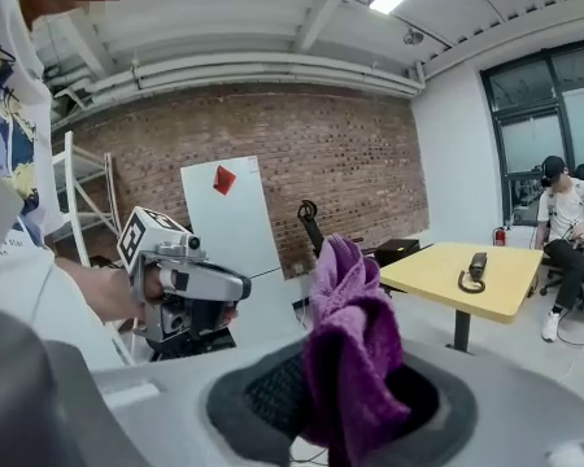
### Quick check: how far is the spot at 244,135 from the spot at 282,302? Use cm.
165 centimeters.

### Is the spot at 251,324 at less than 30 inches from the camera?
No.

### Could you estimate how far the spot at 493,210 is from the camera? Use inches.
63 inches.

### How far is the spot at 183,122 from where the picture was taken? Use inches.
70 inches.

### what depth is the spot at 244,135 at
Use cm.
194 centimeters.

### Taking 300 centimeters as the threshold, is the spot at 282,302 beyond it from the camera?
No.

